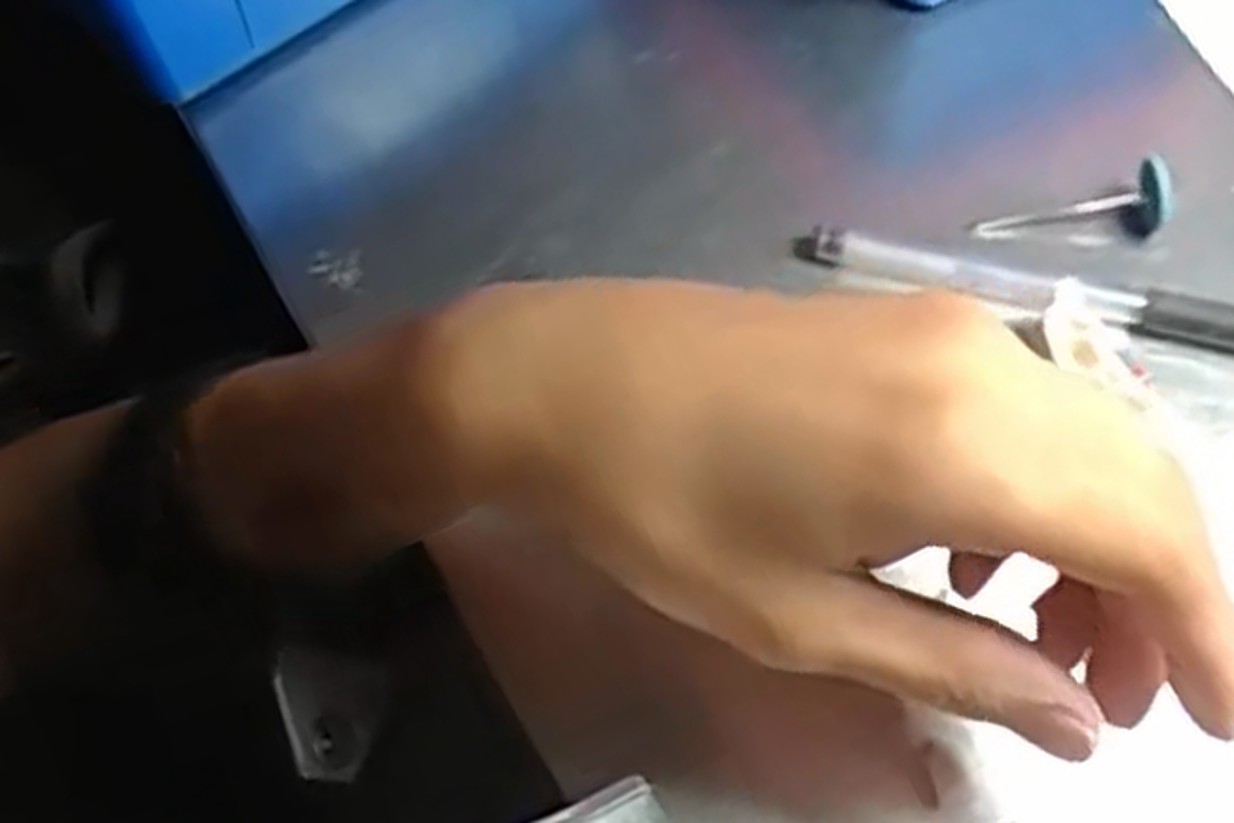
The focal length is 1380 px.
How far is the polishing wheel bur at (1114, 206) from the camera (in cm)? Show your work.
Opposite edges: (974, 238), (1166, 164)
Physical size ≈ 5.3 cm
Apparent size = sqrt((1166 - 974)^2 + (238 - 164)^2) = 206 px
Distance from the camera = focal length * physical size / apparent size = 1380 * 5.3 / 206 = 35.5 cm
